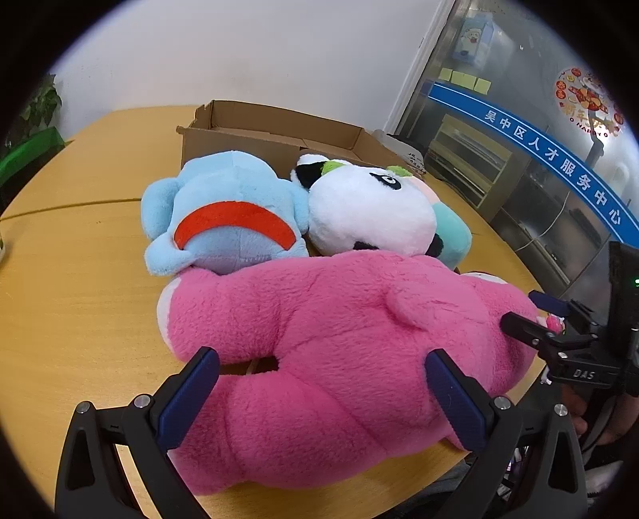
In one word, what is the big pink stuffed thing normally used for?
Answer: Play
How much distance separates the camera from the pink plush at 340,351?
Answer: It's about 12.6 cm away.
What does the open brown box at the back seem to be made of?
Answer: It seems to be made of cardboard.
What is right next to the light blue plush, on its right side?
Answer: A white and black plush
